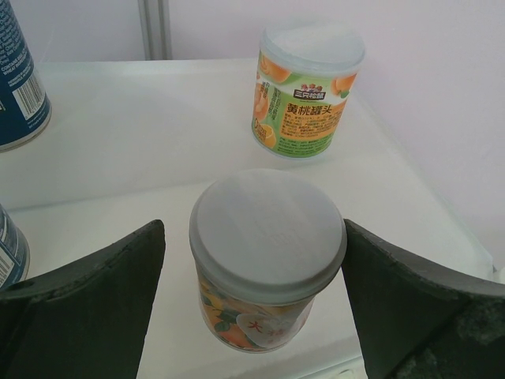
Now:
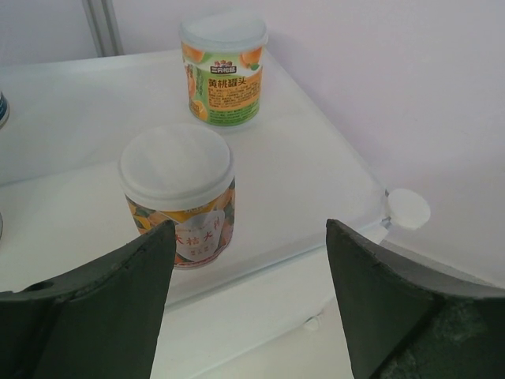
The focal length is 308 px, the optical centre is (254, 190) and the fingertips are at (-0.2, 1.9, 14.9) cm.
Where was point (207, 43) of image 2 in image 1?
[296, 61]
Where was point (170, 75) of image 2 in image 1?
[231, 88]
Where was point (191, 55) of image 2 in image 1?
[271, 73]
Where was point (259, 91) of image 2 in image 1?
[338, 121]
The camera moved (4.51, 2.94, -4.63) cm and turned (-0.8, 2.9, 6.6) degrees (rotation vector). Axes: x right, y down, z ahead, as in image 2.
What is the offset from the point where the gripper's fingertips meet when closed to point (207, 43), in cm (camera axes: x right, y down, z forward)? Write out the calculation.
Same point in image 1: (296, 61)
Lens distortion: small
Corrected for the turn = (296, 61) rotated by (0.8, -2.9, -6.6) degrees = (265, 53)
Shift in x = 265 - 207 = 58 px
Pixels from centre = 265 - 254 = 11 px
Depth = (focal length · move right - pixels from centre · move ahead) / shift = (308 · 4.51 - 11 · (-4.63)) / 58 = (1389.08 - (-50.93)) / 58 = 1440.01 / 58 = 24.8 cm
Right of the camera = (x - centre x) · depth / focal length = (207 - 254) · 24.8 / 308 = -3.8 cm
Down from the camera = (y - centre y) · depth / focal length = (43 - 190) · 24.8 / 308 = -11.8 cm
From the fingertips = (right, down, depth) - fingertips = (-3.8, -11.8, 24.8) - (-0.2, 1.9, 14.9) = (-3.6, -13.7, 9.9) cm
Would the fingertips close on that exact spot? no
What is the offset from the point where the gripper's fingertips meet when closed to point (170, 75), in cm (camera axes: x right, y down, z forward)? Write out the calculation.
Same point in image 1: (231, 88)
Lens distortion: small
Corrected for the turn = (231, 88) rotated by (0.8, -2.9, -6.6) degrees = (203, 87)
Shift in x = 203 - 170 = 33 px
Pixels from centre = 203 - 254 = -51 px
Depth = (focal length · move right - pixels from centre · move ahead) / shift = (308 · 4.51 - (-51) · (-4.63)) / 33 = (1389.08 - 236.13) / 33 = 1152.95 / 33 = 34.9 cm
Right of the camera = (x - centre x) · depth / focal length = (170 - 254) · 34.9 / 308 = -9.5 cm
Down from the camera = (y - centre y) · depth / focal length = (75 - 190) · 34.9 / 308 = -13.0 cm
From the fingertips = (right, down, depth) - fingertips = (-9.5, -13.0, 34.9) - (-0.2, 1.9, 14.9) = (-9.3, -14.9, 20.0) cm
Would the fingertips close on that exact spot? no
